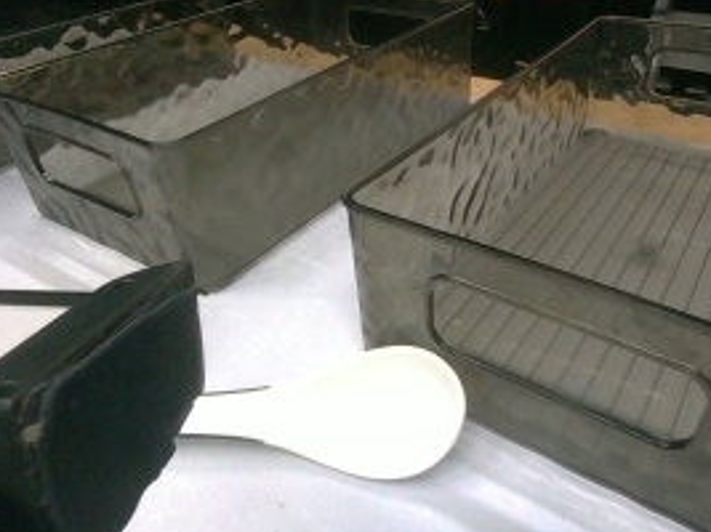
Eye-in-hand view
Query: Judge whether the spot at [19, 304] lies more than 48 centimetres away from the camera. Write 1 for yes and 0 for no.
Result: 0
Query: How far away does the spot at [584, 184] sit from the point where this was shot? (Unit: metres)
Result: Around 0.320 metres.
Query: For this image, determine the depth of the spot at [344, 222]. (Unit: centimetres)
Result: Around 31.6 centimetres.
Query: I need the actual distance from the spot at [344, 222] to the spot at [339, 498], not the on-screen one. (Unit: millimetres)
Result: Around 162 millimetres.
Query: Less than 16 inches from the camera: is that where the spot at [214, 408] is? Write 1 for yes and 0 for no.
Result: 1
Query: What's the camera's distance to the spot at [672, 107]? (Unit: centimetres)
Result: Around 34.1 centimetres.
